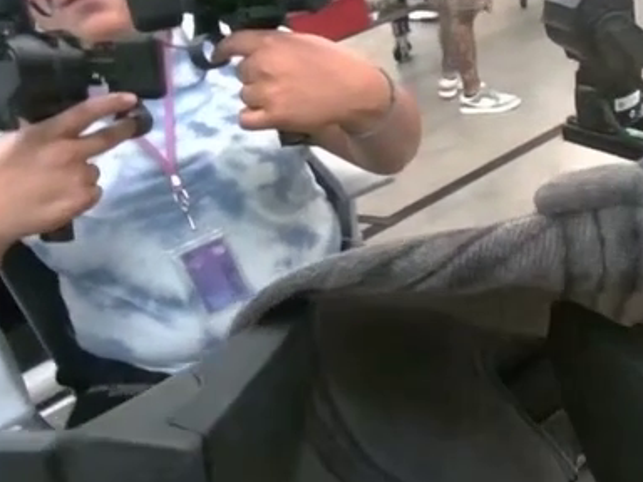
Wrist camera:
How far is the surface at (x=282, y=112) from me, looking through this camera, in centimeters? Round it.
The surface at (x=282, y=112) sits about 48 cm away.

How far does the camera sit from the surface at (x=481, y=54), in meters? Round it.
Close to 3.34 m.

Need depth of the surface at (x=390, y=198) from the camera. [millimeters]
2169 mm.

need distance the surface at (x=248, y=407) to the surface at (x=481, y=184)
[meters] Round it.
Around 2.12 m, point to point.

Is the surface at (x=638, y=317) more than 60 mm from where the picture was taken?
Yes

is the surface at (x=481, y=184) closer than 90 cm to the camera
No

